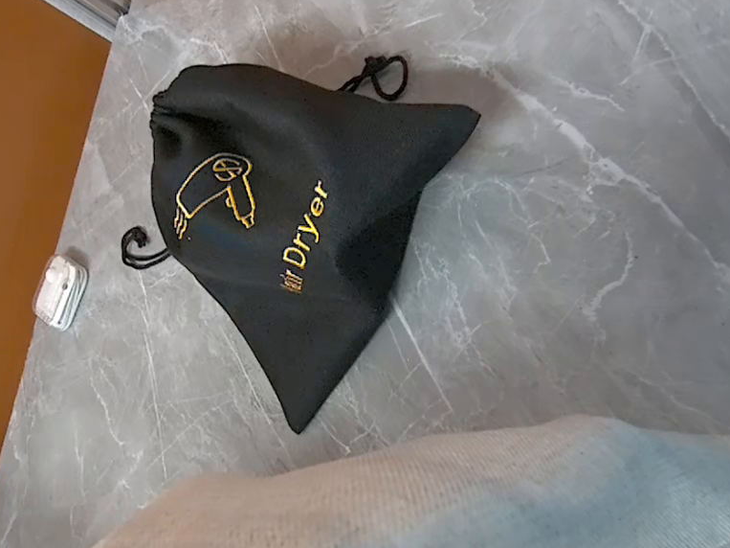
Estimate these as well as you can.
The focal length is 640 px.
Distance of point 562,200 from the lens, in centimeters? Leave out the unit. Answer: 33.2
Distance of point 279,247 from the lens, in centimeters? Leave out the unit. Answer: 35.1
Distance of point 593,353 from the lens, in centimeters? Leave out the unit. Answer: 30.1
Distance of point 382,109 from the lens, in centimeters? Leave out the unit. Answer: 34.8
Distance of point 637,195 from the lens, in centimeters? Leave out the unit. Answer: 31.0
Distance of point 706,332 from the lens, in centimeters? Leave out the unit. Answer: 27.6
